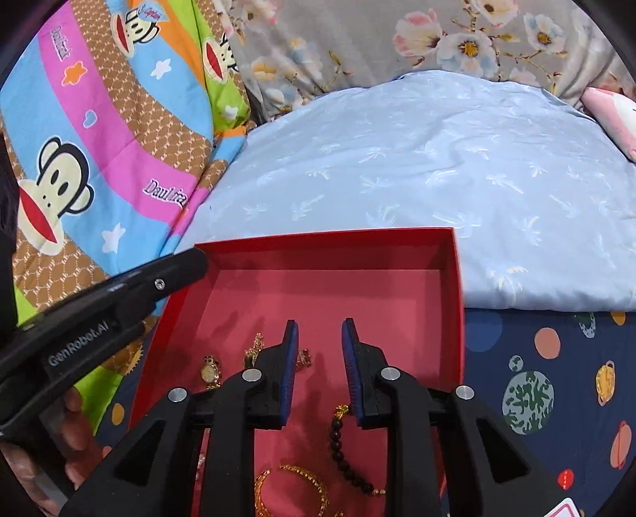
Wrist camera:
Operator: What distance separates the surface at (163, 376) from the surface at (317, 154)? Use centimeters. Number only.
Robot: 40.5
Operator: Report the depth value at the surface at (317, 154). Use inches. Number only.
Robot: 16.0
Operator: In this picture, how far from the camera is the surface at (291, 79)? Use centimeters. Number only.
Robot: 73.7
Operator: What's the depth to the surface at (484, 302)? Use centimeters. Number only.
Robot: 16.6
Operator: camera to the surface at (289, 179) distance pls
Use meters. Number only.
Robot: 0.363
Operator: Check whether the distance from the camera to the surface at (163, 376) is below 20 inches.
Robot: Yes
